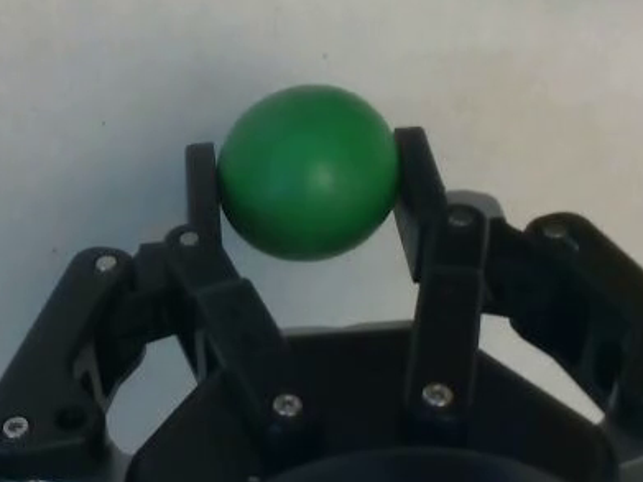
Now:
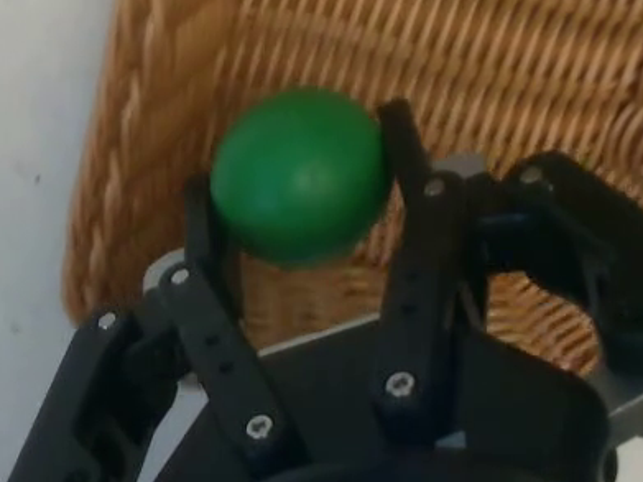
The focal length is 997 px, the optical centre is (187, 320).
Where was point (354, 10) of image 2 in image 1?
out of view
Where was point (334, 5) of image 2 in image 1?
out of view
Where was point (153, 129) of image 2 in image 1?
out of view
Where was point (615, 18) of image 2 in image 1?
out of view
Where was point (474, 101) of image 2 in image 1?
out of view
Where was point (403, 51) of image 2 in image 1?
out of view
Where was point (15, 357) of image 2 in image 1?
out of view
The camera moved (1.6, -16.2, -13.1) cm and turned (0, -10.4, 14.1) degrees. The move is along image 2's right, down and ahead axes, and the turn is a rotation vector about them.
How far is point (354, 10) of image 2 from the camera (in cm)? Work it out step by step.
Match in image 1: out of view, so can't triangulate
Depth by eye ≈ 29.8 cm
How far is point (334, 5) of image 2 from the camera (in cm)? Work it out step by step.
Match in image 1: out of view, so can't triangulate
Depth by eye ≈ 29.8 cm
